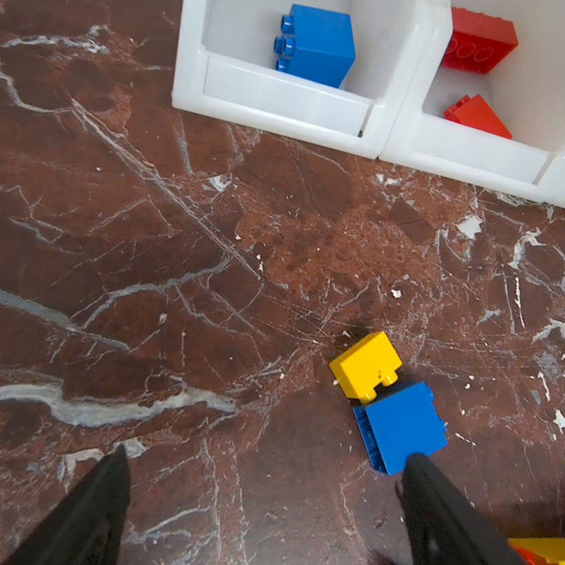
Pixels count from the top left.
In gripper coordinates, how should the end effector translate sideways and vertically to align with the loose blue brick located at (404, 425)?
right by 0.074 m, down by 0.077 m
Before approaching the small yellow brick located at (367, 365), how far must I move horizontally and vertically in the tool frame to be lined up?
right by 0.056 m, down by 0.054 m
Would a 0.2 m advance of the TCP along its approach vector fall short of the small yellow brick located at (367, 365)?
no
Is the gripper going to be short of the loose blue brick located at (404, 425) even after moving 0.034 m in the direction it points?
yes
